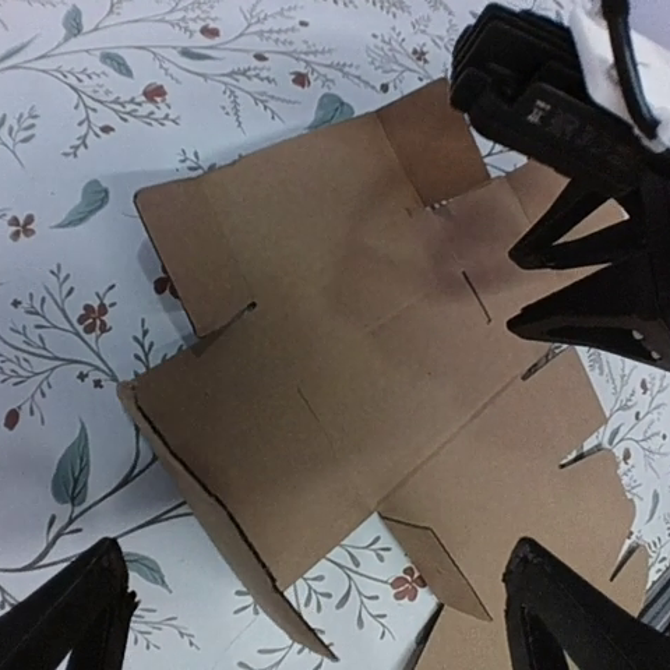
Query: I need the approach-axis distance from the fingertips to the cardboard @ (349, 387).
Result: 11.1 centimetres
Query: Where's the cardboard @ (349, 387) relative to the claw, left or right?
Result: right
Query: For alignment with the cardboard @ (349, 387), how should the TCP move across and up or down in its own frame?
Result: 1.4 centimetres right, 2.1 centimetres down
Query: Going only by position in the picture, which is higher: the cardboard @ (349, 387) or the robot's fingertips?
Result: the cardboard @ (349, 387)
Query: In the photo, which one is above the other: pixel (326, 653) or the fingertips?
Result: the fingertips
